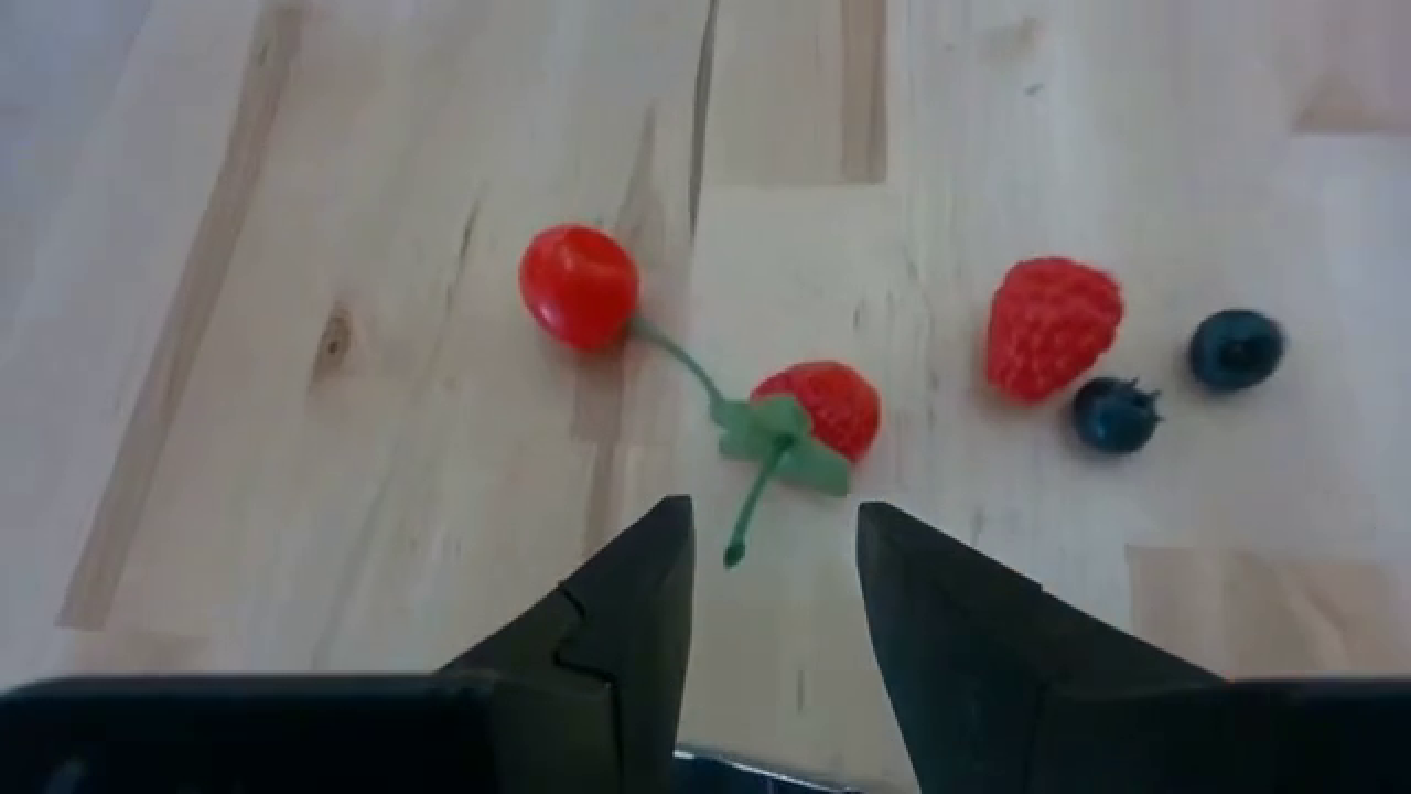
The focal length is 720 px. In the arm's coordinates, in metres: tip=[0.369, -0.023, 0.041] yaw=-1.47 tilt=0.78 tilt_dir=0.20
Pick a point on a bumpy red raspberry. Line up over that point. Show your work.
Bumpy red raspberry: pixel (1052, 329)
Spot straight below the gripper: (781, 568)
Error right in the image: about 0.052 m
Error up in the image: about 0.039 m
Image right, in the arm's axes = (cos(yaw), sin(yaw)) = (cos(-1.47), sin(-1.47)) = (0.101, -0.995)
Image up, in the arm's axes = (-sin(yaw), cos(yaw)) = (0.995, 0.101)
Move = error right * image right + error up * image up = 0.052 * (0.101, -0.995) + 0.039 * (0.995, 0.101) = (0.044, -0.048) m
Target = tip + move = (0.369, -0.023) + (0.044, -0.048) = (0.413, -0.071) m
Length of the move = sqrt(0.044^2 + (-0.048)^2) = 0.065 m
Already lined up (within 0.02 m)? 0.065 >= 0.02, so no
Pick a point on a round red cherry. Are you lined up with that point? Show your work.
Round red cherry: pixel (578, 290)
Spot straight below the gripper: (781, 568)
Error right in the image: about -0.038 m
Error up in the image: about 0.052 m
Image right, in the arm's axes = (cos(yaw), sin(yaw)) = (cos(-1.47), sin(-1.47)) = (0.101, -0.995)
Image up, in the arm's axes = (-sin(yaw), cos(yaw)) = (0.995, 0.101)
Move = error right * image right + error up * image up = -0.038 * (0.101, -0.995) + 0.052 * (0.995, 0.101) = (0.048, 0.043) m
Target = tip + move = (0.369, -0.023) + (0.048, 0.043) = (0.417, 0.020) m
Length of the move = sqrt(0.048^2 + 0.043^2) = 0.064 m
Lined up (within 0.02 m)? 0.064 >= 0.02, so no
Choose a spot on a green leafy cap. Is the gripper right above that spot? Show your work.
Green leafy cap: pixel (821, 464)
Spot straight below the gripper: (781, 568)
Error right in the image: about 0.009 m
Error up in the image: about 0.017 m
Image right, in the arm's axes = (cos(yaw), sin(yaw)) = (cos(-1.47), sin(-1.47)) = (0.101, -0.995)
Image up, in the arm's axes = (-sin(yaw), cos(yaw)) = (0.995, 0.101)
Move = error right * image right + error up * image up = 0.009 * (0.101, -0.995) + 0.017 * (0.995, 0.101) = (0.018, -0.007) m
Target = tip + move = (0.369, -0.023) + (0.018, -0.007) = (0.387, -0.030) m
Length of the move = sqrt(0.018^2 + (-0.007)^2) = 0.019 m
Lined up (within 0.02 m)? 0.019 < 0.02, so yes
